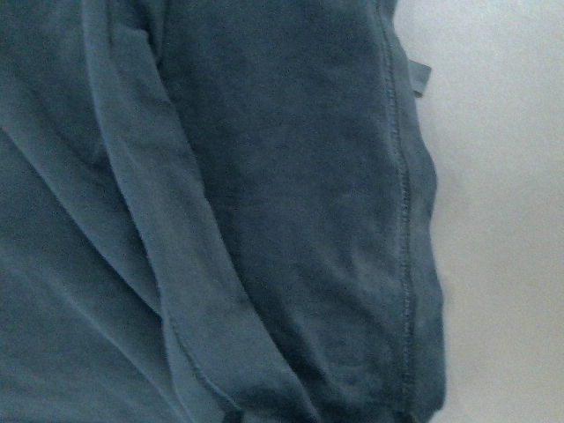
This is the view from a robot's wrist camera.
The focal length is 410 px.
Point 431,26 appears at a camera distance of 22.4 cm.
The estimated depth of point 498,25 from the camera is 21.9 cm.
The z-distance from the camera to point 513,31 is 21.7 cm.
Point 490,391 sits 21.4 cm from the camera.
